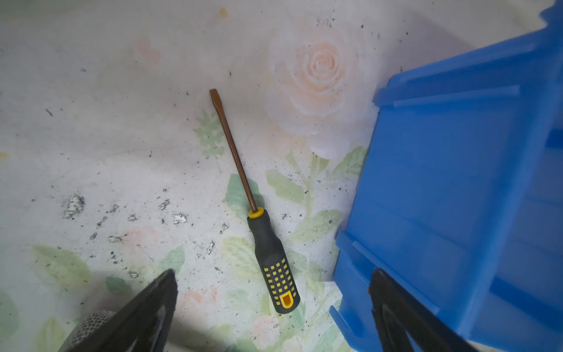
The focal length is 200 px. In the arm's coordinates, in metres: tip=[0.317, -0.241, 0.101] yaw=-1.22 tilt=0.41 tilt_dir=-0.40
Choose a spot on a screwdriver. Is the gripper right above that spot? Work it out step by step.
Screwdriver: at (268, 251)
Where the gripper would land: (249, 221)
Gap right in the image ~ 0.014 m
Gap up in the image ~ -0.023 m
Image right, in the arm's axes = (cos(yaw), sin(yaw)) = (cos(-1.22), sin(-1.22)) = (0.344, -0.939)
Image up, in the arm's axes = (-sin(yaw), cos(yaw)) = (0.939, 0.344)
Move = gap right * image right + gap up * image up = 0.014 * (0.344, -0.939) + (-0.023) * (0.939, 0.344) = (-0.017, -0.021) m
Target = tip + move = (0.317, -0.241) + (-0.017, -0.021) = (0.300, -0.262) m
Distance to move = sqrt((-0.017)**2 + (-0.021)**2) = 0.027 m
Lined up (within 0.02 m)? 0.027 >= 0.02, so no
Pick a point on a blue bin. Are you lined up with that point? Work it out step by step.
Blue bin: at (456, 218)
Where the gripper would land: (249, 221)
Gap right in the image ~ 0.113 m
Gap up in the image ~ 0.020 m
Image right, in the arm's axes = (cos(yaw), sin(yaw)) = (cos(-1.22), sin(-1.22)) = (0.344, -0.939)
Image up, in the arm's axes = (-sin(yaw), cos(yaw)) = (0.939, 0.344)
Move = gap right * image right + gap up * image up = 0.113 * (0.344, -0.939) + 0.020 * (0.939, 0.344) = (0.058, -0.099) m
Target = tip + move = (0.317, -0.241) + (0.058, -0.099) = (0.375, -0.340) m
Distance to move = sqrt(0.058**2 + (-0.099)**2) = 0.115 m
Lined up (within 0.02 m)? 0.115 >= 0.02, so no
